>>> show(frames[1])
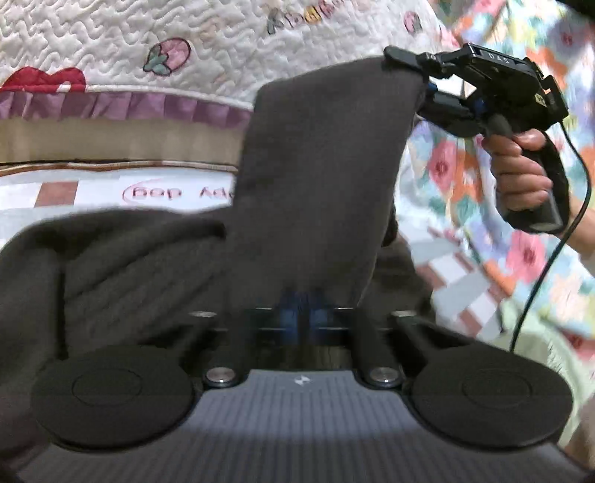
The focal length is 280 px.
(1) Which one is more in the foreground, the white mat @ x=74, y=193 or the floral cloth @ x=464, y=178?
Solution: The white mat
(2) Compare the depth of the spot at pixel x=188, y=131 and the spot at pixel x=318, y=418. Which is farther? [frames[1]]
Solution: The spot at pixel x=188, y=131
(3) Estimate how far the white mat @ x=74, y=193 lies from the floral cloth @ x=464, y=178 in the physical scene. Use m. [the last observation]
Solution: 0.950 meters
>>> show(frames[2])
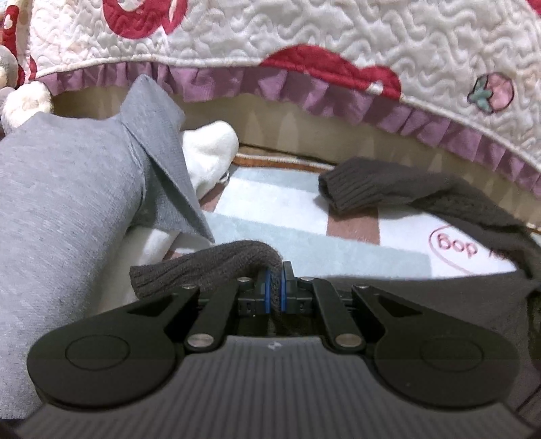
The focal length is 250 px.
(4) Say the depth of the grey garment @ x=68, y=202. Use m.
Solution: 0.139 meters
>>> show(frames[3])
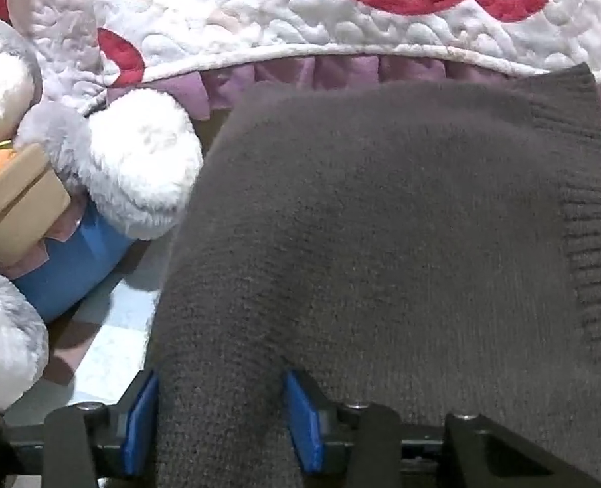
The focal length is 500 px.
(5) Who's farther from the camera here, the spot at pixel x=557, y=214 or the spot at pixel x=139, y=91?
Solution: The spot at pixel x=139, y=91
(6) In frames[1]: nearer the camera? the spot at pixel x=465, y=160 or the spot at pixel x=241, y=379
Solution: The spot at pixel x=241, y=379
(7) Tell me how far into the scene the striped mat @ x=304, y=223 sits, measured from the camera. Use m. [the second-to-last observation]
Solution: 0.296 meters
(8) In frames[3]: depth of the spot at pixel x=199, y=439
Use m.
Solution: 0.122 meters
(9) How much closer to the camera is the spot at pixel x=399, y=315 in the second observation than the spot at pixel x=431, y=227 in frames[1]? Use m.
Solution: 0.664 meters
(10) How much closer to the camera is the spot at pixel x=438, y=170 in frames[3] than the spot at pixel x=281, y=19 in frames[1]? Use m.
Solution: 0.195 meters
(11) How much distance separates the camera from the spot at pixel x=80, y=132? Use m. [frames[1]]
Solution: 0.333 meters
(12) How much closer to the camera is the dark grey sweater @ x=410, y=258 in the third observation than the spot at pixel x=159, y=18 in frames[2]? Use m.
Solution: 0.072 meters
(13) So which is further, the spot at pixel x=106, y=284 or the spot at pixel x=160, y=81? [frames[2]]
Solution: The spot at pixel x=160, y=81
